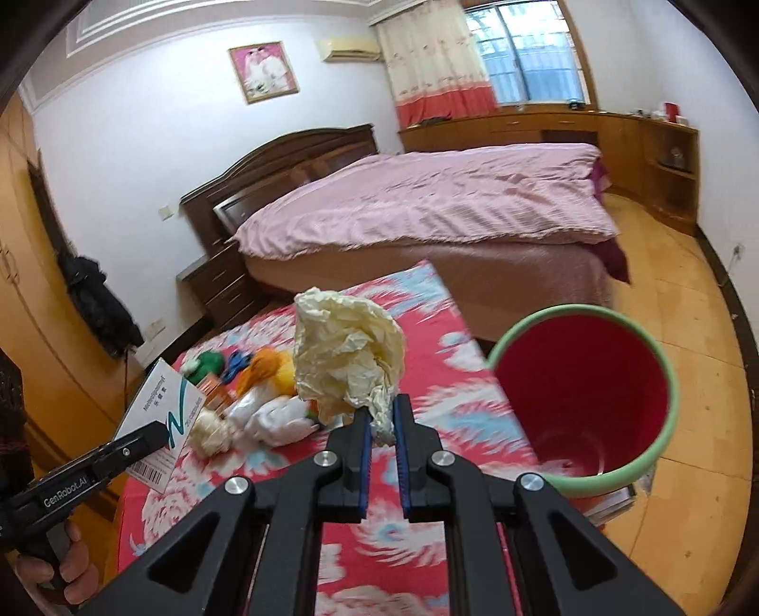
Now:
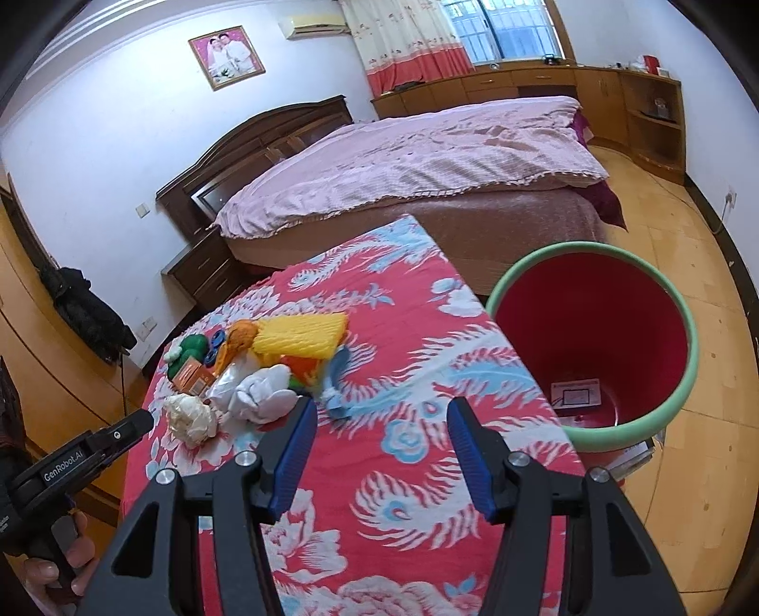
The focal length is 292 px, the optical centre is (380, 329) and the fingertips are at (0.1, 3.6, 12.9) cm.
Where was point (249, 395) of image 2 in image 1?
[269, 420]
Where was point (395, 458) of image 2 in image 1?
[394, 488]
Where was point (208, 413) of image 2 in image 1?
[224, 429]
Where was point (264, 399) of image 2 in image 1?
[283, 425]
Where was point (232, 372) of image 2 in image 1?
[252, 395]
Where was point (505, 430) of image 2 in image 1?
[493, 472]
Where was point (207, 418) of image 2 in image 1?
[222, 434]
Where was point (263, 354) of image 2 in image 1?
[283, 383]
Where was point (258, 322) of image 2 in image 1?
[282, 353]
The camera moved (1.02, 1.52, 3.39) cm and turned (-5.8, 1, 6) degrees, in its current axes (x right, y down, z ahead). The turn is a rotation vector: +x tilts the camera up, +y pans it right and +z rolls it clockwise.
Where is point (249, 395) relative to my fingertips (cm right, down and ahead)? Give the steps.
In image 1: (269, 420)
Lens distortion: too large to triangulate
Depth by eye ≈ 23.3 cm
Right of the camera ≈ -11.5 cm
Down from the camera ≈ 5.8 cm
From the fingertips = (right, down, depth) - fingertips = (-11.5, 5.8, 23.3) - (0.1, 3.6, 12.9) = (-11.6, 2.2, 10.4) cm
Between the fingers? no
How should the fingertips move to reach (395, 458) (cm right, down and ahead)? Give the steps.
In image 1: (394, 488)
Lens distortion: too large to triangulate
Depth by eye ≈ 19.1 cm
Right of the camera ≈ 1.1 cm
Down from the camera ≈ 9.1 cm
From the fingertips = (right, down, depth) - fingertips = (1.1, 9.1, 19.1) - (0.1, 3.6, 12.9) = (1.0, 5.5, 6.2) cm
Between the fingers? no
